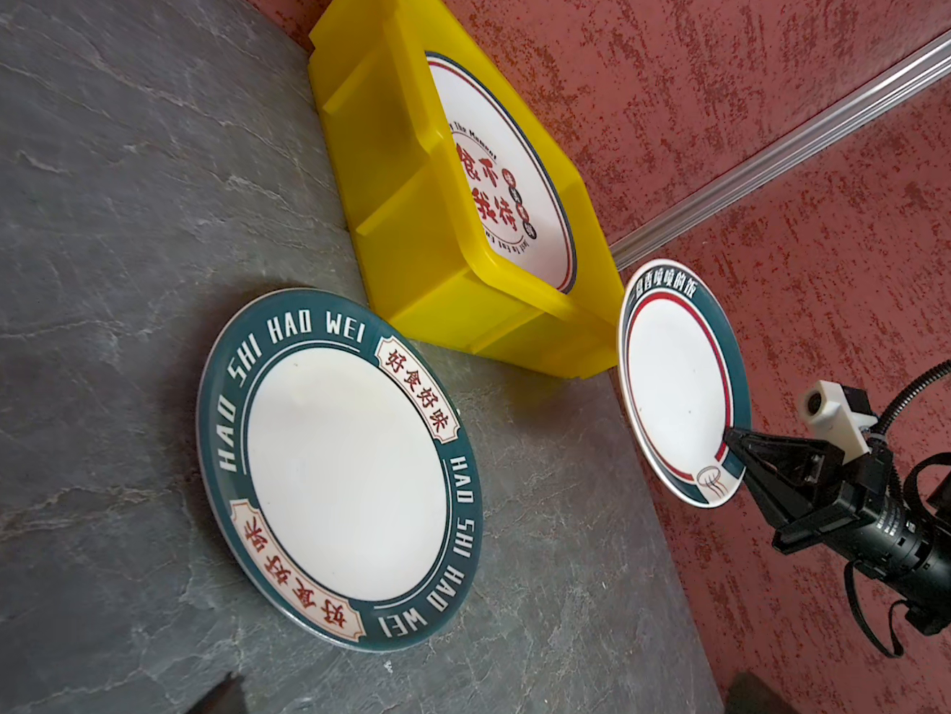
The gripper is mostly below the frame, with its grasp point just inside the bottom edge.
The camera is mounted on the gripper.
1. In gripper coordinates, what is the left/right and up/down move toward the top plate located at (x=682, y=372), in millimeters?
right by 158 mm; down by 54 mm
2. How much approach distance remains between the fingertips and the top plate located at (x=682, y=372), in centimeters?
30.7 cm
